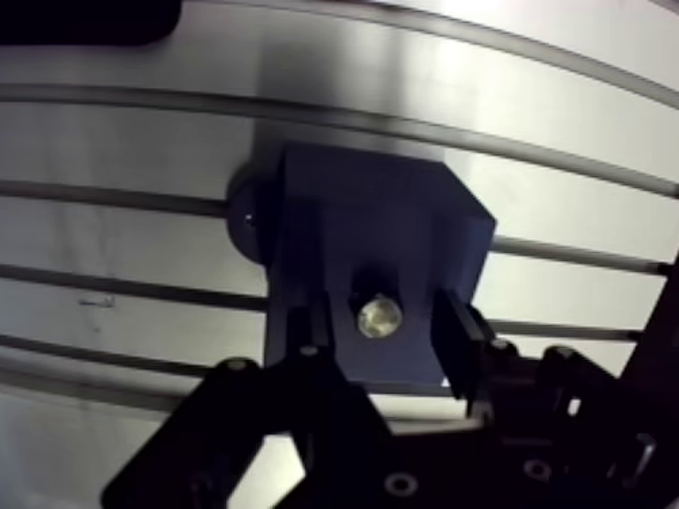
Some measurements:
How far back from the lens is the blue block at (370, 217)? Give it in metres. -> ~0.173 m
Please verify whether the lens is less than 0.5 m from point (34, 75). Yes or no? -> yes
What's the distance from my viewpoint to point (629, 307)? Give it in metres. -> ~0.291 m
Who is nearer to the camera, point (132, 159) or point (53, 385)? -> point (132, 159)
